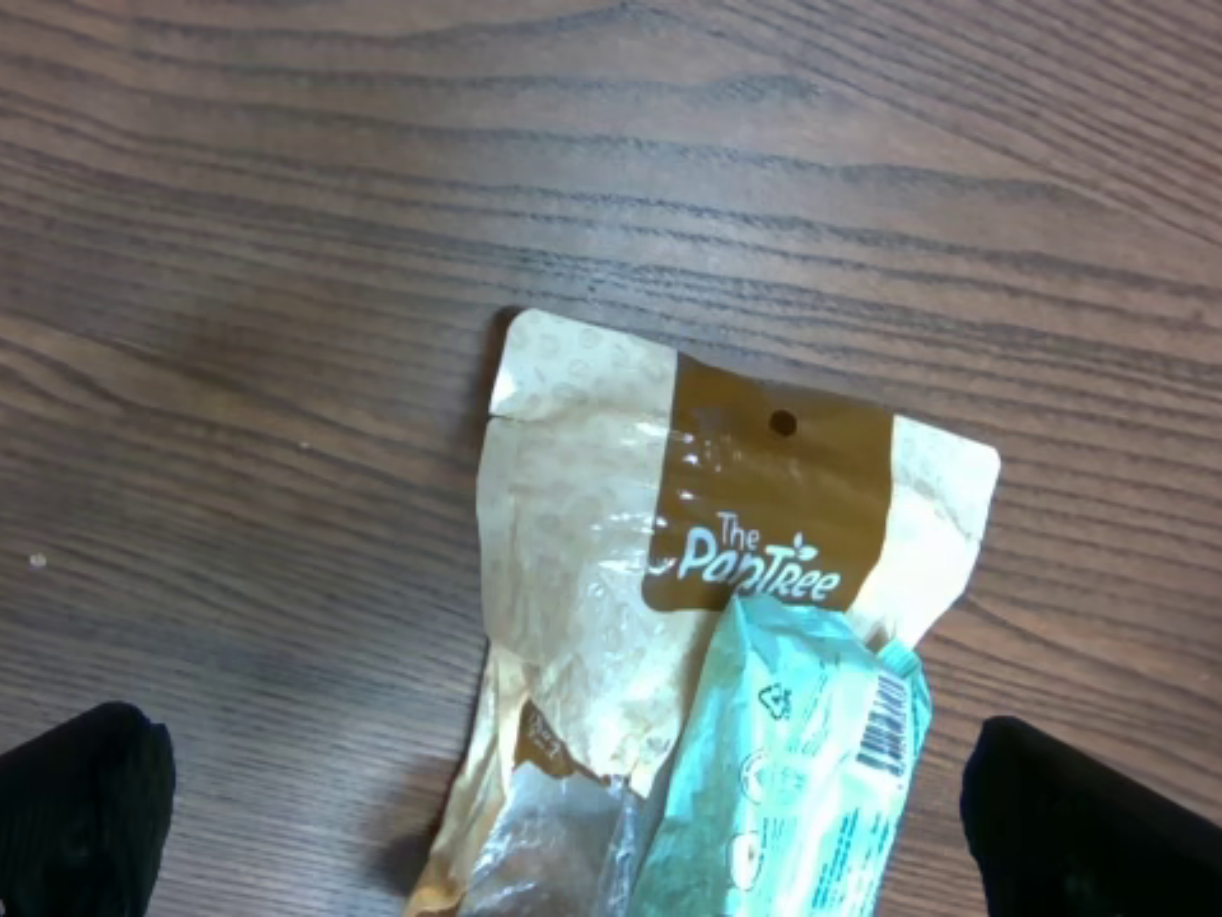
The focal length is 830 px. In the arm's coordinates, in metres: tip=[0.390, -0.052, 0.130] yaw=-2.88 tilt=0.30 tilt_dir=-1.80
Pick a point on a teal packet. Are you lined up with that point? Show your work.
Teal packet: at (808, 724)
Going straight down, the gripper lands at: (491, 516)
Gap right in the picture ~ 0.075 m
Gap up in the picture ~ -0.049 m
Picture right, in the arm's axes = (cos(yaw), sin(yaw)) = (cos(-2.88), sin(-2.88)) = (-0.966, -0.259)
Picture up, in the arm's axes = (-sin(yaw), cos(yaw)) = (0.259, -0.966)
Move = gap right * picture right + gap up * picture up = 0.075 * (-0.966, -0.259) + (-0.049) * (0.259, -0.966) = (-0.085, 0.028) m
Goal = tip + move = (0.390, -0.052) + (-0.085, 0.028) = (0.305, -0.024) m
Length of the move = sqrt((-0.085)**2 + 0.028**2) = 0.089 m
Lined up (within 0.02 m)? 0.089 >= 0.02, so no
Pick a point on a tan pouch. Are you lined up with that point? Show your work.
Tan pouch: at (691, 485)
Going straight down, the gripper lands at: (491, 516)
Gap right in the picture ~ 0.047 m
Gap up in the picture ~ 0.007 m
Picture right, in the arm's axes = (cos(yaw), sin(yaw)) = (cos(-2.88), sin(-2.88)) = (-0.966, -0.259)
Picture up, in the arm's axes = (-sin(yaw), cos(yaw)) = (0.259, -0.966)
Move = gap right * picture right + gap up * picture up = 0.047 * (-0.966, -0.259) + 0.007 * (0.259, -0.966) = (-0.044, -0.019) m
Goal = tip + move = (0.390, -0.052) + (-0.044, -0.019) = (0.346, -0.071) m
Length of the move = sqrt((-0.044)**2 + (-0.019)**2) = 0.048 m
Lined up (within 0.02 m)? 0.048 >= 0.02, so no
